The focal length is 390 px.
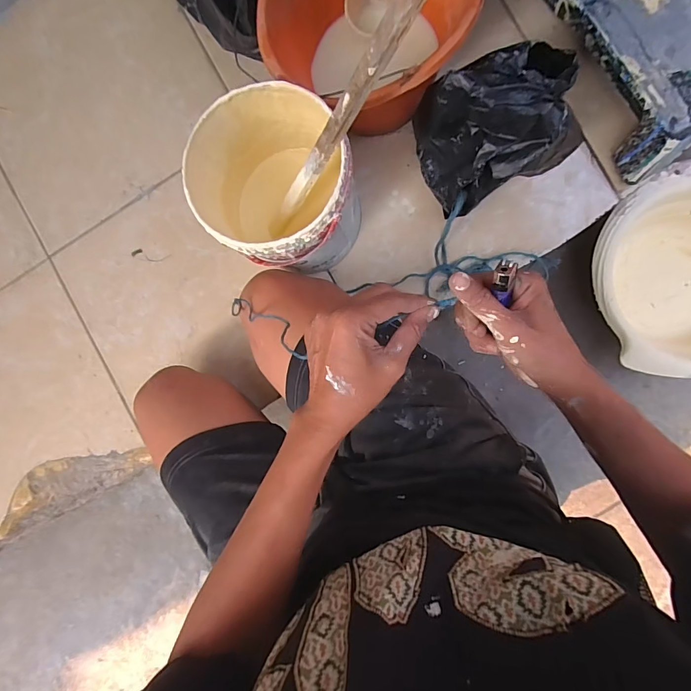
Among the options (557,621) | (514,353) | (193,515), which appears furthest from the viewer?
(193,515)

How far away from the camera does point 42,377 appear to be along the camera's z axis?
68.5 cm

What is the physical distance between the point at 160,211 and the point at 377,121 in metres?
0.373

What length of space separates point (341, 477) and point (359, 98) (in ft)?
1.244

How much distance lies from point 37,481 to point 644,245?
111.5 cm

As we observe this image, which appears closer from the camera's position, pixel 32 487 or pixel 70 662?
pixel 32 487

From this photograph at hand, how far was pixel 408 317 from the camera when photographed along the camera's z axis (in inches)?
11.90

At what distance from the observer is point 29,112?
0.672 metres

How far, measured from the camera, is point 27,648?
2.727ft

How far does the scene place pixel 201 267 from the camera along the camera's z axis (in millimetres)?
632

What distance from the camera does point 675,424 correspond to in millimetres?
644

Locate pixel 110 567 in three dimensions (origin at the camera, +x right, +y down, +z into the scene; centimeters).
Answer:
(-47.3, 44.8, 79.0)

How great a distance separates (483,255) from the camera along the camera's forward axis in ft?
1.850

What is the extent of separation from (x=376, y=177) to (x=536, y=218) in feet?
0.783

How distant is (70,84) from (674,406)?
3.774 ft

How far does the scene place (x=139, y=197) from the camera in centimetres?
64.9

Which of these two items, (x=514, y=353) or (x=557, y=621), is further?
(x=514, y=353)

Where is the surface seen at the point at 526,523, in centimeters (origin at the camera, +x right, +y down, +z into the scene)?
(17.3, 17.0, 37.4)

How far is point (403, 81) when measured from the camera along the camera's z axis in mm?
420

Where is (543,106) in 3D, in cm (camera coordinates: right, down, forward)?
(20.3, -24.6, 40.3)

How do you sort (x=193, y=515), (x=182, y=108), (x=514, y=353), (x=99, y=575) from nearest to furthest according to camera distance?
1. (x=514, y=353)
2. (x=193, y=515)
3. (x=182, y=108)
4. (x=99, y=575)

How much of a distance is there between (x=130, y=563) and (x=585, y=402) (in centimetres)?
87.2

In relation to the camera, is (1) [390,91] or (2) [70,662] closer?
(1) [390,91]
